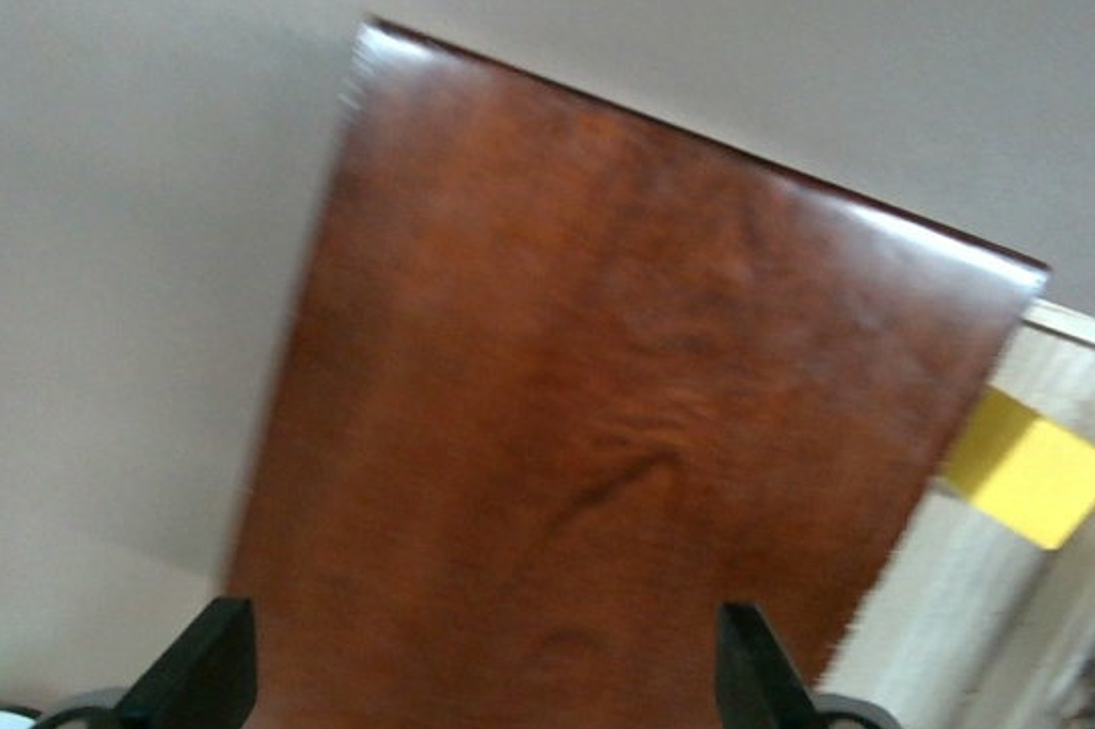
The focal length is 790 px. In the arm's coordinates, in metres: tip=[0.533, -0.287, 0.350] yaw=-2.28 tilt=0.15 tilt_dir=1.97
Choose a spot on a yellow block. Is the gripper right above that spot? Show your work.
Yellow block: at (1029, 472)
Spot straight below the gripper: (534, 419)
Gap right in the image: about 0.216 m
Gap up in the image: about -0.038 m
Image right, in the arm's axes = (cos(yaw), sin(yaw)) = (cos(-2.28), sin(-2.28)) = (-0.651, -0.759)
Image up, in the arm's axes = (-sin(yaw), cos(yaw)) = (0.759, -0.651)
Move = gap right * image right + gap up * image up = 0.216 * (-0.651, -0.759) + (-0.038) * (0.759, -0.651) = (-0.169, -0.139) m
Goal = tip + move = (0.533, -0.287) + (-0.169, -0.139) = (0.364, -0.426) m
Distance to move = sqrt((-0.169)^2 + (-0.139)^2) = 0.219 m
Lined up (within 0.02 m)? 0.219 >= 0.02, so no
